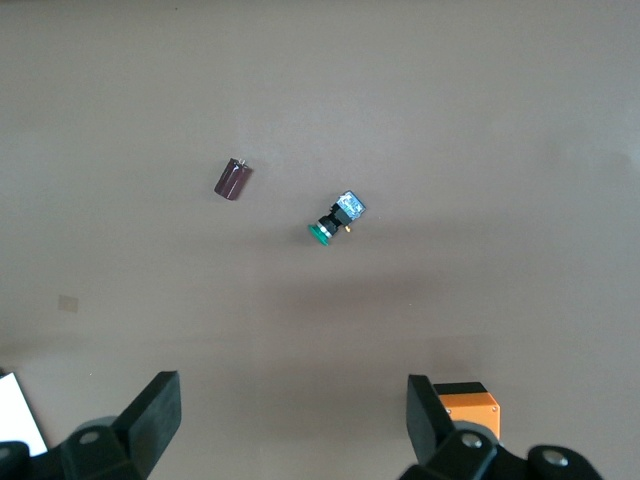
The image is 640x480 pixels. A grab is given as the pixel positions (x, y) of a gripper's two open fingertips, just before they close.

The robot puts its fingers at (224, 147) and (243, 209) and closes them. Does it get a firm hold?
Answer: Yes

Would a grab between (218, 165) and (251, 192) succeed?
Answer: Yes

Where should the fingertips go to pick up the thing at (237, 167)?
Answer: [[218, 170], [250, 189]]

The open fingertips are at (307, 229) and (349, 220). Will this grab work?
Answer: No

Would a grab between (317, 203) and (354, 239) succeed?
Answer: Yes

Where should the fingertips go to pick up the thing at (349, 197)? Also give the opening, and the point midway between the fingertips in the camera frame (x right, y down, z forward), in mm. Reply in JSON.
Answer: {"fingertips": [[323, 203], [353, 234]], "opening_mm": 61, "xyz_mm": [22, -31, 540]}

